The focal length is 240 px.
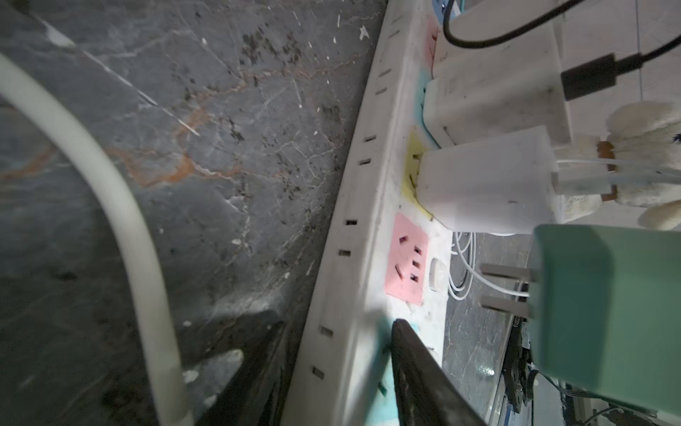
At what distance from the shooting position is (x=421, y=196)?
121mm

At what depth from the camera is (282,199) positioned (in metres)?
0.102

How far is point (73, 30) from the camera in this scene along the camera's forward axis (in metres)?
0.062

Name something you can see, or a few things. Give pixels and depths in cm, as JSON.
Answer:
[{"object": "green plug", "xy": [604, 302], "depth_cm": 6.0}]

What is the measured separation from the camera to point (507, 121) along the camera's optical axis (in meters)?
0.119

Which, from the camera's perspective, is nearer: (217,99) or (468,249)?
(217,99)

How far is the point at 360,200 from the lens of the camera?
10.9 cm

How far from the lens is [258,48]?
0.099 m

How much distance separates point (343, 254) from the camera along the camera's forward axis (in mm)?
104

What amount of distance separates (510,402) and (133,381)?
42.9 cm

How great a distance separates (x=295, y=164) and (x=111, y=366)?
0.271ft

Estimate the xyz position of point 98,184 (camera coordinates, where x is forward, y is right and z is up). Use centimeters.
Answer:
(6.3, -6.4, 0.4)

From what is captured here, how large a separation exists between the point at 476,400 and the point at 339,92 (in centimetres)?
29.7

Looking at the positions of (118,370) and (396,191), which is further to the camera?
(396,191)

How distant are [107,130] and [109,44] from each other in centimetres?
2.3

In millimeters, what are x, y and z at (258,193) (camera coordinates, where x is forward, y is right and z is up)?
(94, -32, 3)

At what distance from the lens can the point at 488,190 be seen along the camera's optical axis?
101mm

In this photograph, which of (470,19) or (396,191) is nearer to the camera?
(396,191)
